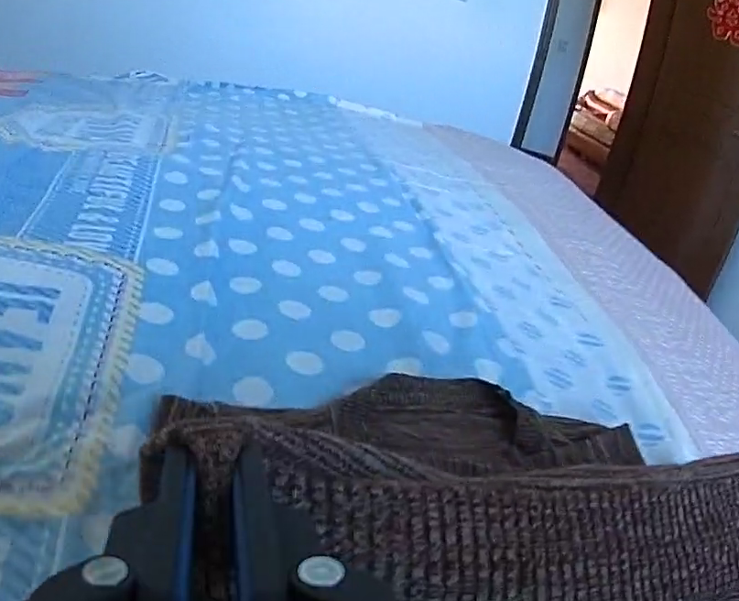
direct distance the spot at (x=661, y=90)–the spot at (x=385, y=420) (centimetres) ... 282
estimated 3D distance, the spot at (x=449, y=207) to the spot at (x=145, y=106) (centimetres) ... 60
far object the spot at (x=221, y=68) vs the spot at (x=449, y=207) ... spot at (x=221, y=68)
the spot at (x=385, y=100)–the spot at (x=221, y=68) distance (centimetres) ... 69
